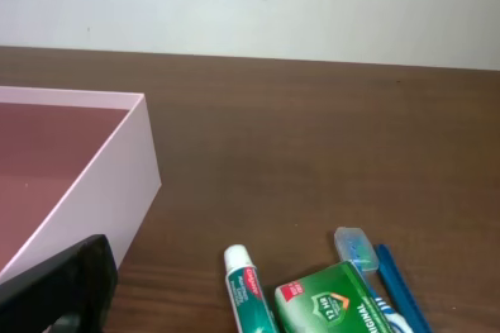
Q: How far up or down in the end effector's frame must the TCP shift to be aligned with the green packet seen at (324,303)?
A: It's 134mm down.
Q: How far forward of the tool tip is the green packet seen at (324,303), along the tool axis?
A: 99mm or so.
